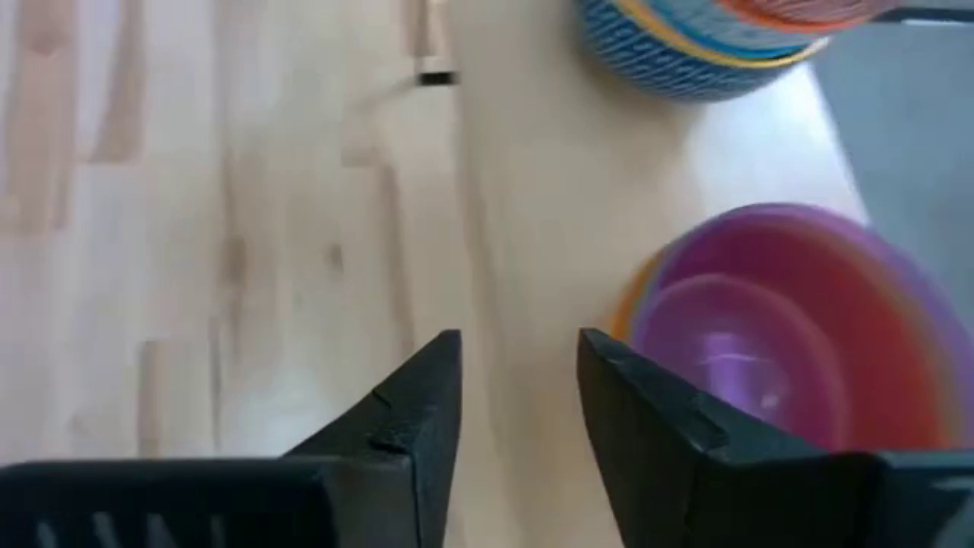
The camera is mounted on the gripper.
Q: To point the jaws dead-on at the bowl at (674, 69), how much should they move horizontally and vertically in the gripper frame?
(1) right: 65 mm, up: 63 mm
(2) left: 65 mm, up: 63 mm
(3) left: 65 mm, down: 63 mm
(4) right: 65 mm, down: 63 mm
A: 1
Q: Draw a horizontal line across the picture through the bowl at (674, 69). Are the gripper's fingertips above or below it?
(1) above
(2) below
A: 2
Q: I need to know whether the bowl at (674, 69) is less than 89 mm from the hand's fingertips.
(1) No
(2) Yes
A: 1
